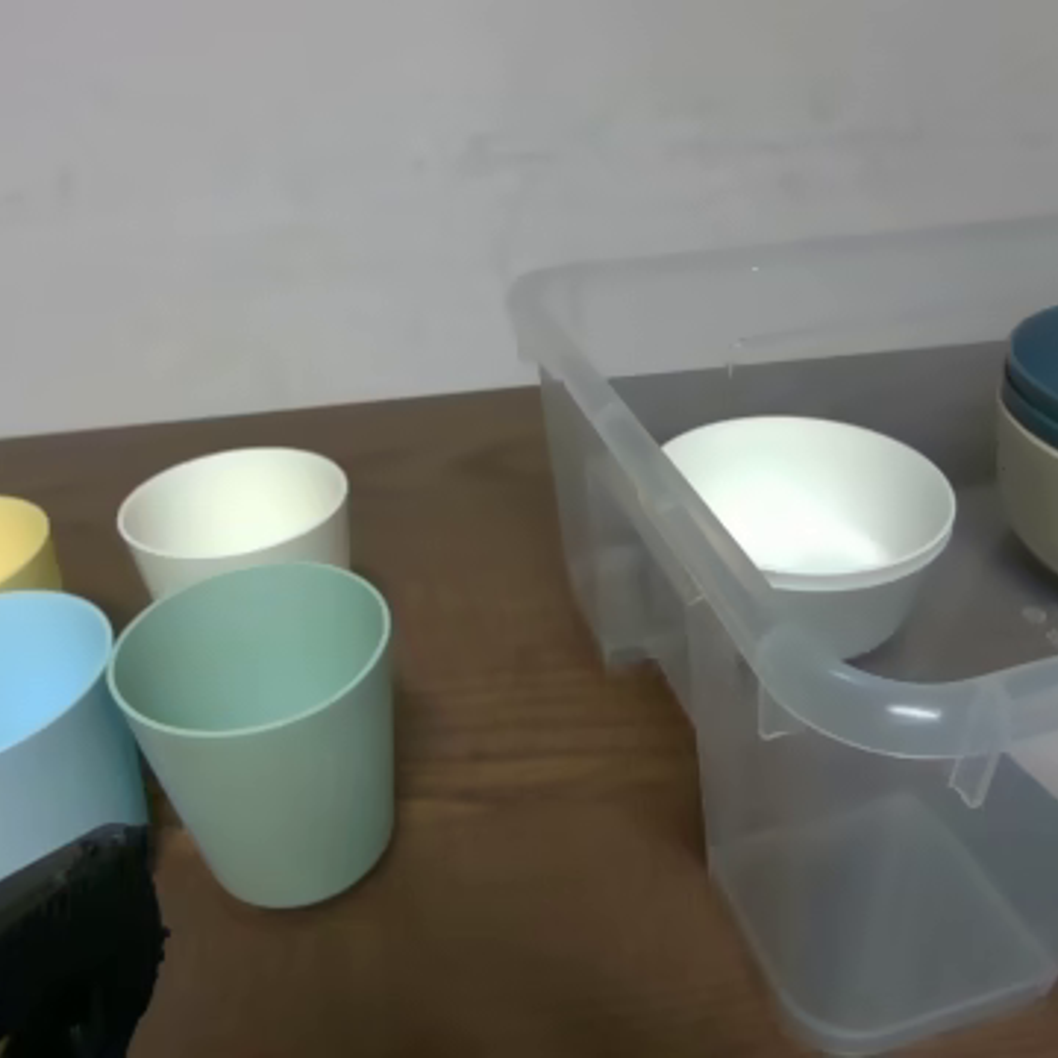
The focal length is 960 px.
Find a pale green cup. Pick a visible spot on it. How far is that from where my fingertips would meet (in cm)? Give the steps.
Where the fingertips would meet: at (584, 869), depth ≈ 9.5 cm
Pale green cup: at (251, 662), depth ≈ 30.8 cm
Ahead = object depth - fingertip depth = 30.8 - 9.5 = 21.3 cm
Right of the fingertips ≈ -11.0 cm
Down from the fingertips ≈ 0.9 cm
Distance = √(ahead² + right² + down²) = √(21.3² + (-11.0)² + 0.9²) = 24.0 cm
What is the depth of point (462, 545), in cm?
46.6
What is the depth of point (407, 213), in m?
0.552
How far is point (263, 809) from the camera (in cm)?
25.5
